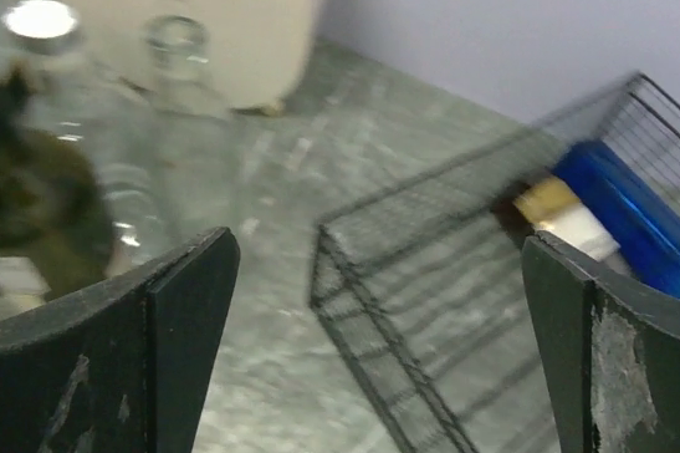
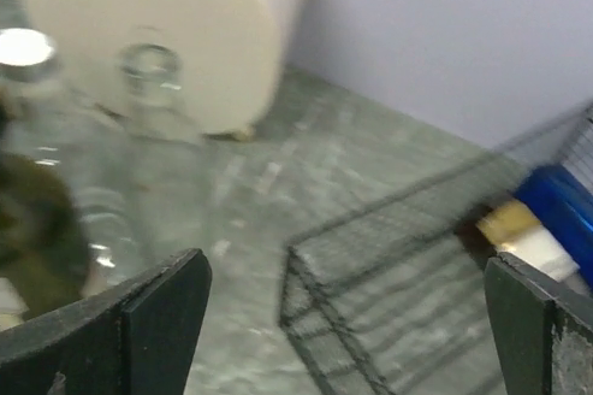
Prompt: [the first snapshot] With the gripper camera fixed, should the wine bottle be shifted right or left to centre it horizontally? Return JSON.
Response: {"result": "right"}

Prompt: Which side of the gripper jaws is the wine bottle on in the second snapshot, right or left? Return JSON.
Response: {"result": "left"}

